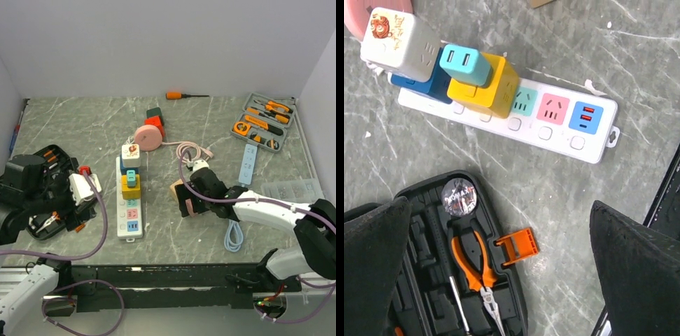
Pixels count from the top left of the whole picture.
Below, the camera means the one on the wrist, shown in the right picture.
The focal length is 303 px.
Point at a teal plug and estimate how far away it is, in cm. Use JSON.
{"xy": [462, 64], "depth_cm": 29.8}
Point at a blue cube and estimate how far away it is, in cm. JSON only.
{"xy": [428, 85], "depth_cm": 36.1}
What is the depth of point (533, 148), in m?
0.41
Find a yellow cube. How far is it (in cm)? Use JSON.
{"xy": [492, 87], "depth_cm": 33.5}
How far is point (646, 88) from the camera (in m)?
0.37
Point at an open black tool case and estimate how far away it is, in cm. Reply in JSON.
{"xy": [433, 279], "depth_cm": 44.4}
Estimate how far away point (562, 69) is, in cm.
40.3
